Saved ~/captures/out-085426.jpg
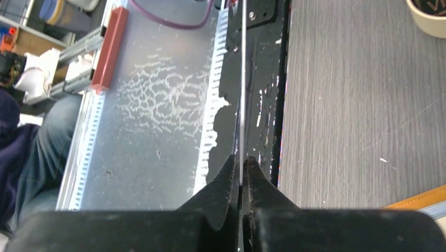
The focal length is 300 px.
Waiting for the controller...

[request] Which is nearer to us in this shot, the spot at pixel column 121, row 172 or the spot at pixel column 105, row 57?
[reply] For the spot at pixel column 121, row 172 versus the spot at pixel column 105, row 57, closer to the camera is the spot at pixel column 121, row 172.
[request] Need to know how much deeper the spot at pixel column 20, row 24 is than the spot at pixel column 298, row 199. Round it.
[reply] The range offset of the spot at pixel column 20, row 24 beyond the spot at pixel column 298, row 199 is 121 inches.
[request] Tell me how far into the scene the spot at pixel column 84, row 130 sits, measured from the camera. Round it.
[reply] The spot at pixel column 84, row 130 lies at roughly 28 inches from the camera.
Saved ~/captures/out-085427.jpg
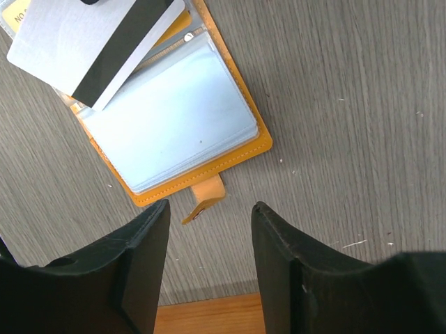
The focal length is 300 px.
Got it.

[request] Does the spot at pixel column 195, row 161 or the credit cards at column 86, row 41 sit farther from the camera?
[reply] Of the spot at pixel column 195, row 161 and the credit cards at column 86, row 41, the one farther from the camera is the spot at pixel column 195, row 161.
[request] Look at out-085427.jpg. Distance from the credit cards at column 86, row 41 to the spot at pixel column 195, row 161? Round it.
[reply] Going straight from the spot at pixel column 195, row 161 to the credit cards at column 86, row 41 covers 3 inches.
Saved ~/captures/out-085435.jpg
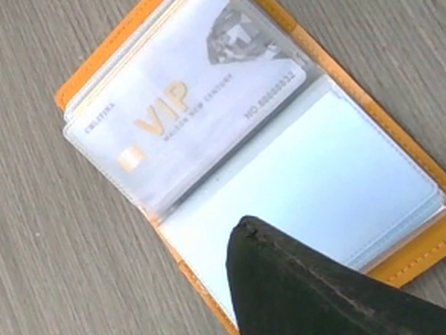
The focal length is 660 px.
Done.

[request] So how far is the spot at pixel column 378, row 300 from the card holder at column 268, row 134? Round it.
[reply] distance from the spot at pixel column 378, row 300 to the card holder at column 268, row 134 is roughly 7 inches
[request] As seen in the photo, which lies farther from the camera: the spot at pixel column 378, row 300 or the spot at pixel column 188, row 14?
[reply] Between the spot at pixel column 378, row 300 and the spot at pixel column 188, row 14, the one lying at greater depth is the spot at pixel column 188, row 14.
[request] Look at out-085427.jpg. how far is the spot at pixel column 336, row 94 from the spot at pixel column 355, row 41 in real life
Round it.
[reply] The spot at pixel column 355, row 41 and the spot at pixel column 336, row 94 sit about 1 inch from each other.
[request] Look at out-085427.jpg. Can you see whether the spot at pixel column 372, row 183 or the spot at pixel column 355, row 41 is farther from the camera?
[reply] Of the spot at pixel column 372, row 183 and the spot at pixel column 355, row 41, the camera is farther from the spot at pixel column 372, row 183.
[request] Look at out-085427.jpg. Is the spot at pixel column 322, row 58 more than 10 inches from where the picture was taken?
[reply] nope
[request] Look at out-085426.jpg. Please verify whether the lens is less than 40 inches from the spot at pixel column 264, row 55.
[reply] yep
